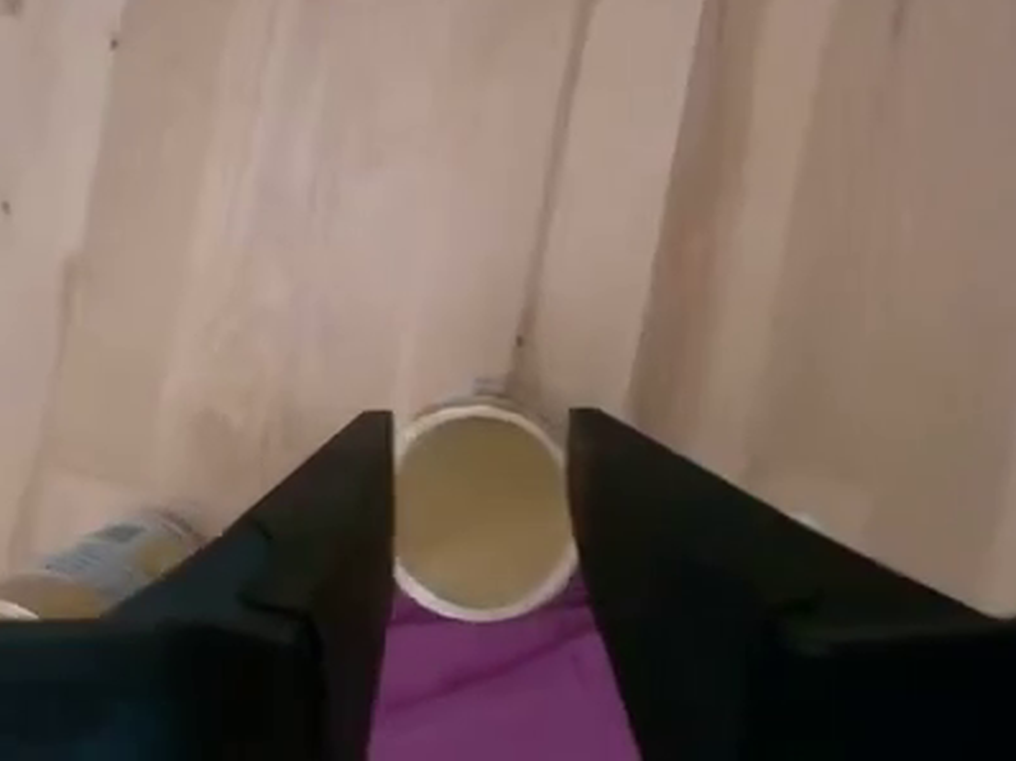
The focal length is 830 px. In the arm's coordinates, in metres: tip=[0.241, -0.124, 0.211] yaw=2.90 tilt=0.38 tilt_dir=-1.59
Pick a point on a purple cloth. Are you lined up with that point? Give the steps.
Purple cloth: pixel (519, 680)
Where the gripper would land: (469, 366)
Gap right in the picture ≈ 0.018 m
Gap up in the picture ≈ -0.109 m
Picture right, in the arm's axes = (cos(yaw), sin(yaw)) = (cos(2.90), sin(2.90)) = (-0.971, 0.239)
Picture up, in the arm's axes = (-sin(yaw), cos(yaw)) = (-0.239, -0.971)
Move = gap right × picture right + gap up × picture up = 0.018 × (-0.971, 0.239) + (-0.109) × (-0.239, -0.971) = (0.009, 0.110) m
Target = tip + move = (0.241, -0.124) + (0.009, 0.110) = (0.250, -0.014) m
Length of the move = √(0.009² + 0.110²) = 0.110 m
Lined up (within 0.02 m)? 0.110 ≥ 0.02, so no
